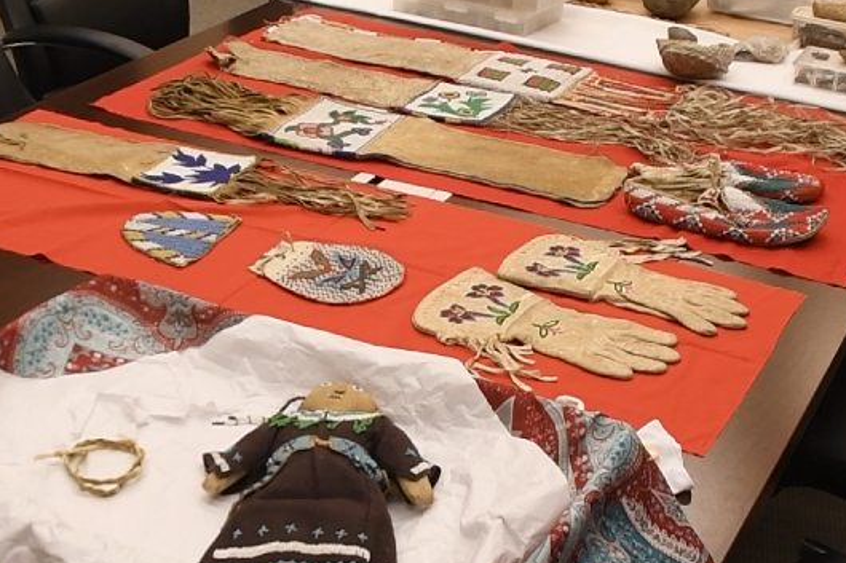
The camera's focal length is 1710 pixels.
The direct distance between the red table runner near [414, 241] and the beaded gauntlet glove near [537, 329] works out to 0.28 metres.
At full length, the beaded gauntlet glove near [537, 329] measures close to 0.31 metres.
